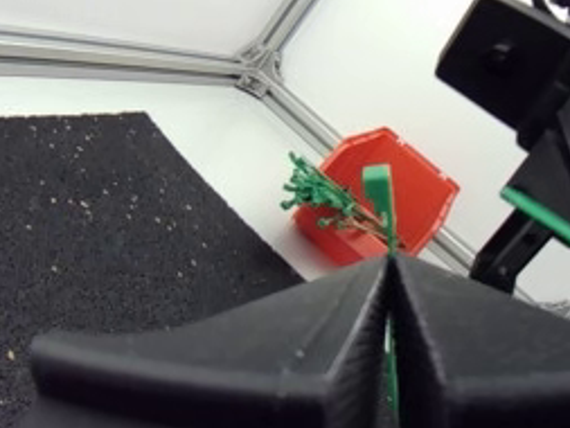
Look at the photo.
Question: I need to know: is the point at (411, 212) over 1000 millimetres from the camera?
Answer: No.

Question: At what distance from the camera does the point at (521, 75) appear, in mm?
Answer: 183 millimetres.

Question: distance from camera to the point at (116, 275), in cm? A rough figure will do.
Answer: 37 centimetres.

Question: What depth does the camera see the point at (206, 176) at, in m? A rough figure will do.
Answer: 0.58 metres.

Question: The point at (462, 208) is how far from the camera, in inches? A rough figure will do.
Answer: 32 inches.

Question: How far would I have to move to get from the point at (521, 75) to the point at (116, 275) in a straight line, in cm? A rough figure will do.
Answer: 30 centimetres.

